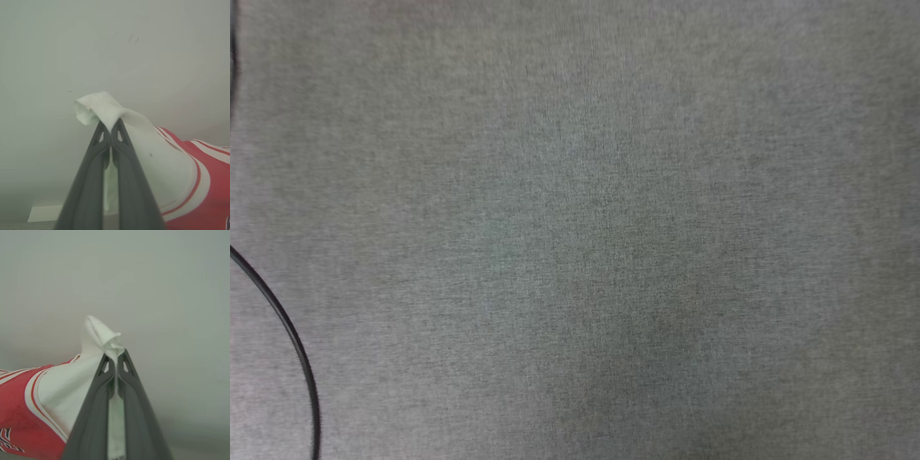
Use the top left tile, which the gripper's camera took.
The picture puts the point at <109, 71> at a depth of 10.7 inches.
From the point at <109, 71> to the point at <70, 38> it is 3.2 inches.
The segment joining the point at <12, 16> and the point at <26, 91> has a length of 4.8 inches.
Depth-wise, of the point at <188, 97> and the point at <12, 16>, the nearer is the point at <12, 16>.
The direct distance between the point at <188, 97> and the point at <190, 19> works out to 5.4 inches.
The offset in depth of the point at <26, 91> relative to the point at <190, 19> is 1.9 inches.
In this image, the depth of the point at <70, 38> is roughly 9.7 inches.
